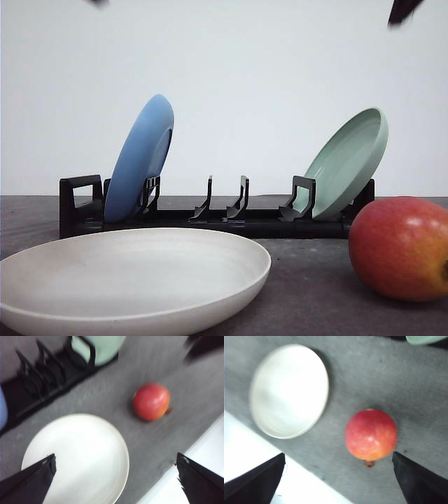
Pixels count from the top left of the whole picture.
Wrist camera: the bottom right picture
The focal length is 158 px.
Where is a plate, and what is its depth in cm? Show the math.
Pixel: (288, 389)
Edge pixels: (272, 436), (305, 346)
Apparent size = √((305 - 272)² + (436 - 346)²) = 96 px
True size ≈ 20.2 cm
Depth = focal length × true size / apparent size = 158 × 20.2 / 96 = 33.2 cm
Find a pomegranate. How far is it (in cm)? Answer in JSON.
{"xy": [371, 434], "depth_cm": 21.5}
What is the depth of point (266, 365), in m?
0.372
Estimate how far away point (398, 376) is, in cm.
27.7
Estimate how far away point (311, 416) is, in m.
0.329
